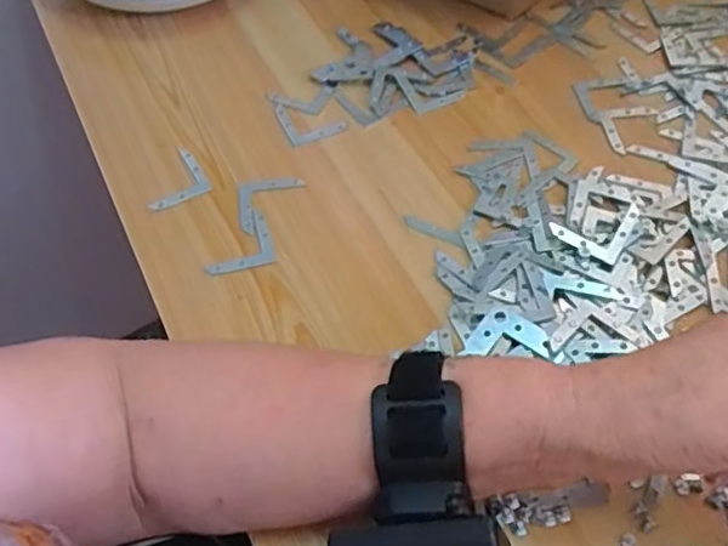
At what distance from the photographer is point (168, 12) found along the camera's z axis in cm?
55.5

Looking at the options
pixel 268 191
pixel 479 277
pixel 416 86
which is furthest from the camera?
pixel 416 86

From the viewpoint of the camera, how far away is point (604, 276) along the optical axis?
39.8 cm

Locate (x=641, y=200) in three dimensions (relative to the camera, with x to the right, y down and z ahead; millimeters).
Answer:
(173, -45, 437)

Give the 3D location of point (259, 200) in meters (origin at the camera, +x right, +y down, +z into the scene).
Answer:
(-0.066, -0.046, 0.442)

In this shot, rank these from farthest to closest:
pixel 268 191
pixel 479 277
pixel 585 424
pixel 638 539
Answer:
pixel 268 191 → pixel 479 277 → pixel 638 539 → pixel 585 424

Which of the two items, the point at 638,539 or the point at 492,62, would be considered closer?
the point at 638,539

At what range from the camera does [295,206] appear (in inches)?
17.39

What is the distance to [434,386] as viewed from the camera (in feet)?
0.916

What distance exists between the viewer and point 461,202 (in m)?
0.443

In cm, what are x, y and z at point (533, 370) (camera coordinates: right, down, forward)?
(6.6, 3.8, 27.3)

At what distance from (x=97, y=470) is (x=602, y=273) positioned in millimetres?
282

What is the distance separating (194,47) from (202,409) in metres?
0.343

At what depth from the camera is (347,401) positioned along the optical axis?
28.4 cm

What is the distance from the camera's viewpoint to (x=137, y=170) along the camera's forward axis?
1.533 ft

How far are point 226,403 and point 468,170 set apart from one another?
0.791ft

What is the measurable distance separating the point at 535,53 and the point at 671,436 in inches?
14.62

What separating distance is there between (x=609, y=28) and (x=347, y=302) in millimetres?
333

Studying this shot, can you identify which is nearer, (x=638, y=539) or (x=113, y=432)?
(x=113, y=432)

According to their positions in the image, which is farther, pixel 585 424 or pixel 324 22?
pixel 324 22

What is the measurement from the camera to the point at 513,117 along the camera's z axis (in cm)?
49.6

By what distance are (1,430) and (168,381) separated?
2.70 inches

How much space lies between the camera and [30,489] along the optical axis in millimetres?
249
